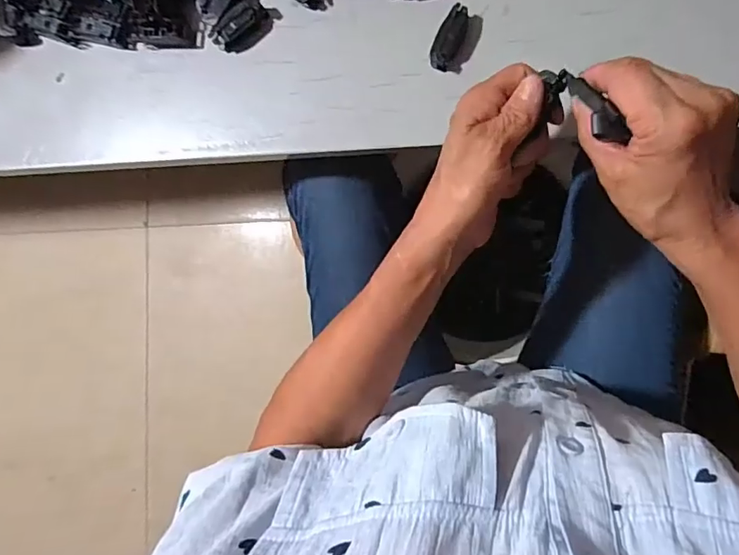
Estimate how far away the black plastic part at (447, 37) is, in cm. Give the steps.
Edge pixels: (464, 5), (437, 70)
Physical span ≈ 5.4 cm
Apparent span = √((464 − 437)² + (70 − 5)²) = 70 px
Focal length ≈ 500 px
Depth = focal length × physical span ÷ apparent span = 500 × 5.4 ÷ 70 = 38.6 cm
